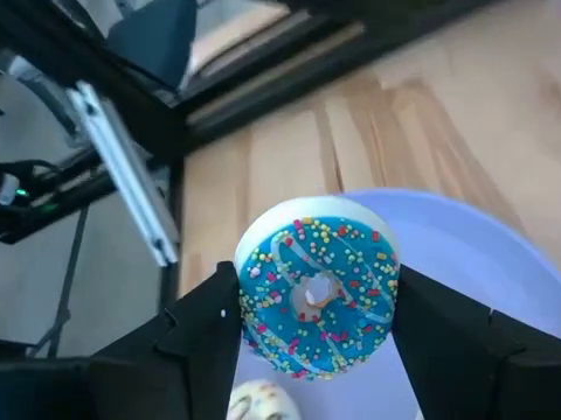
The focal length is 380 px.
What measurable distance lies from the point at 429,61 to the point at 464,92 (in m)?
0.041

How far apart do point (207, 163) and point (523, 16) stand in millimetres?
253

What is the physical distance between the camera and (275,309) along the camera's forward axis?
0.095 meters

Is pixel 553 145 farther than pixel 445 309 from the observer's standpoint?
Yes

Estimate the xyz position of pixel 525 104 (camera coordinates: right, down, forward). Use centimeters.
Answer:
(13.8, -6.0, 21.3)

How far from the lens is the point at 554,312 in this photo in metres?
0.147

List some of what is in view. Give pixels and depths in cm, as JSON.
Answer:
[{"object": "blue sprinkled donut", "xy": [319, 289], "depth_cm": 9.4}]

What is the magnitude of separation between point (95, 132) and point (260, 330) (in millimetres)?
250

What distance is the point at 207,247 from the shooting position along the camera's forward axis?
0.288 metres

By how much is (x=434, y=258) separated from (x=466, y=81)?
0.126 metres

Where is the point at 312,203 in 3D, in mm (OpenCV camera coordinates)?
(8, -2, 96)

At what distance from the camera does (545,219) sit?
0.598ft

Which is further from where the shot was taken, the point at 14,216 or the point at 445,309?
the point at 14,216

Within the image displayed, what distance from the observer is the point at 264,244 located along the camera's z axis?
9.2 cm

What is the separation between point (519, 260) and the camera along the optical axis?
0.159m

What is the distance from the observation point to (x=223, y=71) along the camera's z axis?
1.167ft

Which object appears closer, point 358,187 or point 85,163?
point 358,187

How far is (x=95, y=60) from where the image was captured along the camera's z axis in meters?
0.271
